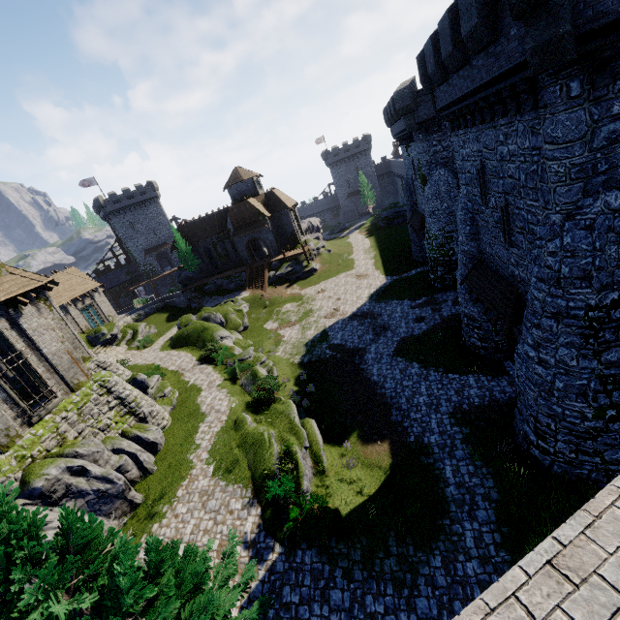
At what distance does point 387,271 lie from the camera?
37.8 m

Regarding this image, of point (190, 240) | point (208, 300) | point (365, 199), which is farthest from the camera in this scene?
point (365, 199)

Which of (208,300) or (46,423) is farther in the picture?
(208,300)

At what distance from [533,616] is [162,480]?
1799 centimetres

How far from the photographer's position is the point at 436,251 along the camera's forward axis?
28594 mm

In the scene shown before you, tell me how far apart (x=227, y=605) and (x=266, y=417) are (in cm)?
1043

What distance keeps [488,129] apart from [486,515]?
15155 millimetres

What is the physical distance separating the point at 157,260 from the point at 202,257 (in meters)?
19.1

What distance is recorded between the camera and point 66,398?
641 inches

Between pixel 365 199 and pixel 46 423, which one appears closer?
pixel 46 423

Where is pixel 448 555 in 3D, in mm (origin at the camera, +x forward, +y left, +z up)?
(11242, -5006, -8906)

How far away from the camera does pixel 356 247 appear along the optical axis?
52250 millimetres

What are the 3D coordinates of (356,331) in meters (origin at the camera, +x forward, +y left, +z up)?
(27.38, -4.06, -1.92)

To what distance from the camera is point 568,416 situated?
1117cm

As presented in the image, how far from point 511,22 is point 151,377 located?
26.0 m

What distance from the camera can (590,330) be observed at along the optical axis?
32.1 feet

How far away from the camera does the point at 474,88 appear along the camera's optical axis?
37.3 ft

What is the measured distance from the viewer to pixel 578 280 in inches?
371

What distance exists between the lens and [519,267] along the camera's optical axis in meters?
12.9

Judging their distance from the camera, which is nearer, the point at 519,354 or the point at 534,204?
the point at 534,204

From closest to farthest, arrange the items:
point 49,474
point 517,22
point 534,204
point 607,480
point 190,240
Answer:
point 517,22
point 534,204
point 607,480
point 49,474
point 190,240

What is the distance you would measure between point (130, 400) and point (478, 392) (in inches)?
795

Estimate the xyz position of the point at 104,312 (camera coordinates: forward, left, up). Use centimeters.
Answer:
(4019, 2669, -31)
